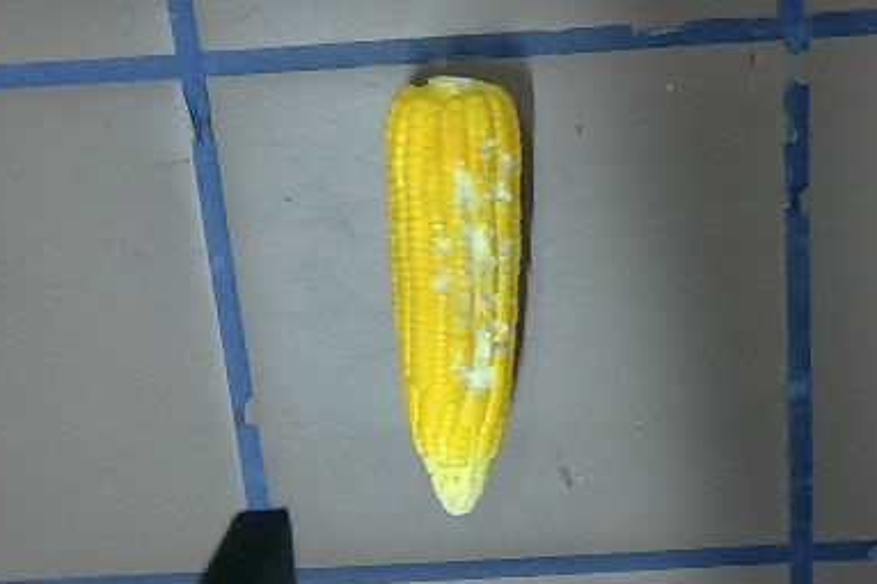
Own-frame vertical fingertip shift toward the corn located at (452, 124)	up
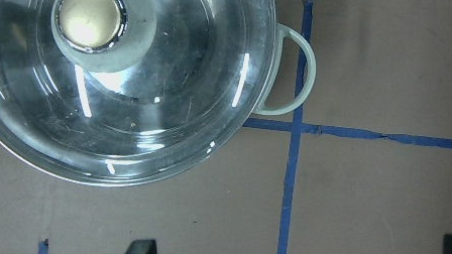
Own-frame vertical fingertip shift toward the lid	up
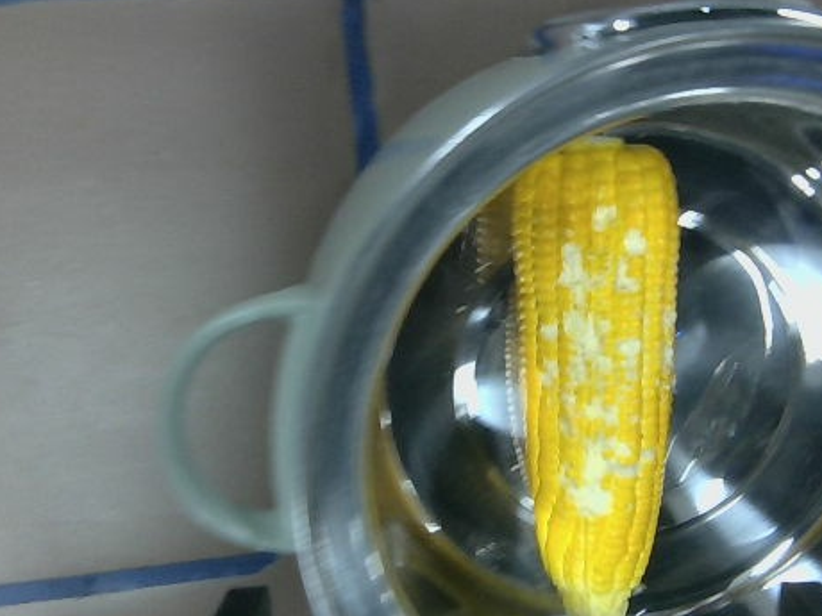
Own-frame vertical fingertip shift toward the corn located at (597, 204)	up
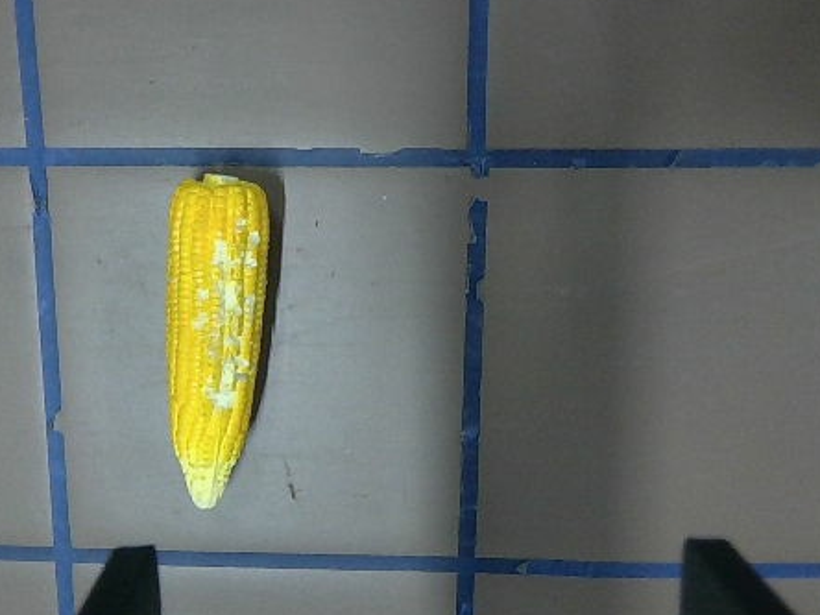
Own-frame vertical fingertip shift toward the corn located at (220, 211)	up
